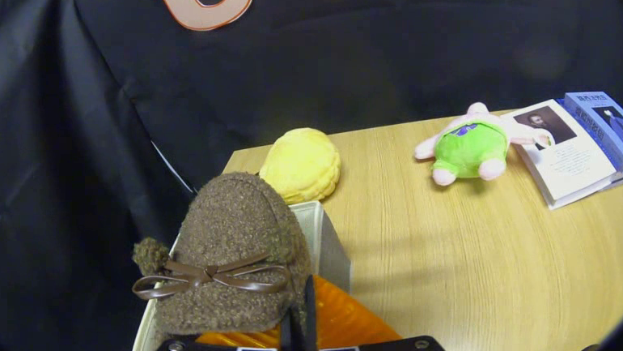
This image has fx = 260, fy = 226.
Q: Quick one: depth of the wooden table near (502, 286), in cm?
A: ~27 cm
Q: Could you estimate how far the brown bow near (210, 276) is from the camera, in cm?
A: ~12 cm
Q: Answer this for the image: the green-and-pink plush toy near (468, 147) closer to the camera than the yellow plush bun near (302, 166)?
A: yes
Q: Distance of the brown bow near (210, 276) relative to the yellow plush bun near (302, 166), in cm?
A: ~36 cm
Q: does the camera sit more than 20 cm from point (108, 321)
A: yes
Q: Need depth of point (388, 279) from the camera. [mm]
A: ~356 mm
